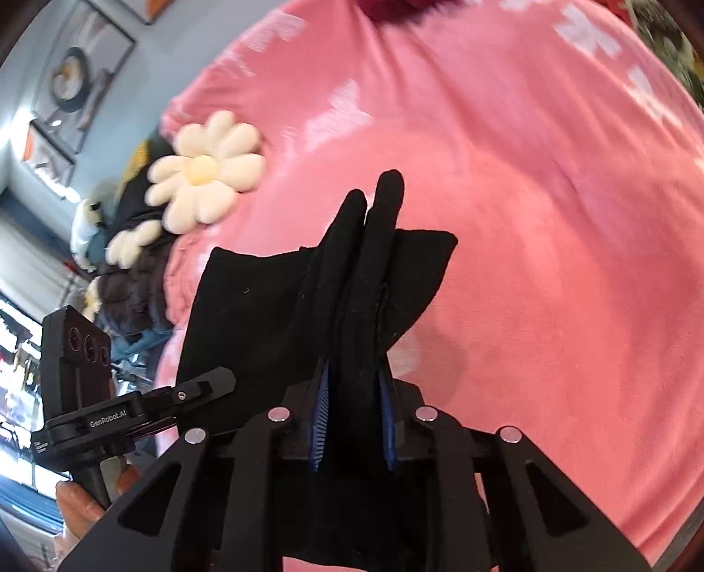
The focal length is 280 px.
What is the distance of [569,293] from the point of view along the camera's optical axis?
0.684 ft

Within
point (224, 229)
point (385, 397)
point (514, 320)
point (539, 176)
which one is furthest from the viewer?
point (224, 229)

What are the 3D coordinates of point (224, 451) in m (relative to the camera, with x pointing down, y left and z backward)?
(0.045, 0.035, -0.061)

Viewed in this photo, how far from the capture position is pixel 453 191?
1.113 feet

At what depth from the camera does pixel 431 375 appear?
231 mm

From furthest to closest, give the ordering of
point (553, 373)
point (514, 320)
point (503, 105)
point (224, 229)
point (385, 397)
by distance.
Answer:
point (224, 229), point (503, 105), point (514, 320), point (553, 373), point (385, 397)

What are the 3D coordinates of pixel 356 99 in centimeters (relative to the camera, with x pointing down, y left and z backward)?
(-54.2, -1.3, -68.0)

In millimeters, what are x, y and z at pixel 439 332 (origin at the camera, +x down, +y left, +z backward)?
(43, -81, -248)

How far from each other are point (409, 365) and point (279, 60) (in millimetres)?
1059

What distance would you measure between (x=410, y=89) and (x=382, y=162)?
11.76 inches

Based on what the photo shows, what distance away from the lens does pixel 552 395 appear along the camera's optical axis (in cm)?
17.4

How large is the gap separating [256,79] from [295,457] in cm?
115.2

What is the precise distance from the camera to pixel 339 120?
0.695m

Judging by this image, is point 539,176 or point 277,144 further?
point 277,144

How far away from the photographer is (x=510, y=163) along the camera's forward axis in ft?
1.085

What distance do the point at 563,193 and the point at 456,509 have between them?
0.374 metres

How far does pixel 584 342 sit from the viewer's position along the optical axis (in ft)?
0.589

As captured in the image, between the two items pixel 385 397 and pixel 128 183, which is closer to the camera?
pixel 385 397

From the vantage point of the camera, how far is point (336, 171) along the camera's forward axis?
515 millimetres

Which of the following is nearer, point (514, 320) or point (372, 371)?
point (372, 371)

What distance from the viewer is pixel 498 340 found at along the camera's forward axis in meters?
0.219

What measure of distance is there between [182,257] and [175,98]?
2.693 feet

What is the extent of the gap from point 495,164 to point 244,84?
986 millimetres
